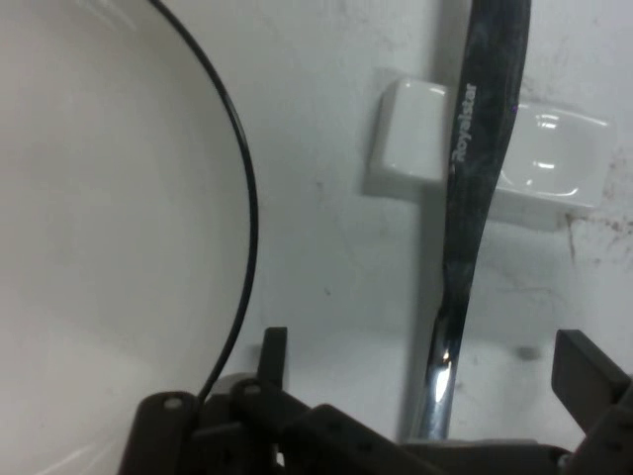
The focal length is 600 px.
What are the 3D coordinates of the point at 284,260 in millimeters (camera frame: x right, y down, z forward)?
(-11, 8, 205)

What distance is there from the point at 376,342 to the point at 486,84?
0.303 feet

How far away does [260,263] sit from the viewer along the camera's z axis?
205 mm

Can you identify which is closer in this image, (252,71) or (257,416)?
(257,416)

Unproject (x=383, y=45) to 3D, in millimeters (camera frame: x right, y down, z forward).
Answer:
(23, -66, 206)

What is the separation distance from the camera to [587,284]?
21.1cm

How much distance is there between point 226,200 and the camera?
20.0cm

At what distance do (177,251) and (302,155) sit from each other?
5.3cm

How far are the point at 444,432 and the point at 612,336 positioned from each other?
69 millimetres

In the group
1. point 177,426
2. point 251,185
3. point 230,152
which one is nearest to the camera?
point 177,426

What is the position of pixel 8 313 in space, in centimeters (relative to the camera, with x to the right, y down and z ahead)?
(-10.1, 2.5, 19.7)

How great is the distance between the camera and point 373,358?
0.681 ft

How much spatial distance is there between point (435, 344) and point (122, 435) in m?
0.108

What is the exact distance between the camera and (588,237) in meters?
0.211

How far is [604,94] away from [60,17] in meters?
0.185

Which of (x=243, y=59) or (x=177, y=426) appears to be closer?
(x=177, y=426)

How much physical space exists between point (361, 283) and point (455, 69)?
8.1cm

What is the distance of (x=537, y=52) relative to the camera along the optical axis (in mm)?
209

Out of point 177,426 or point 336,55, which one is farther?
point 336,55

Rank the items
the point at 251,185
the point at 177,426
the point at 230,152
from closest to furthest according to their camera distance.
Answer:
the point at 177,426 → the point at 251,185 → the point at 230,152

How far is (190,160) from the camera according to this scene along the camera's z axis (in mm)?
199

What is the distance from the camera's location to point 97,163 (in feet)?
0.650

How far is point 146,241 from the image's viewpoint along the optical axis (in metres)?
0.199
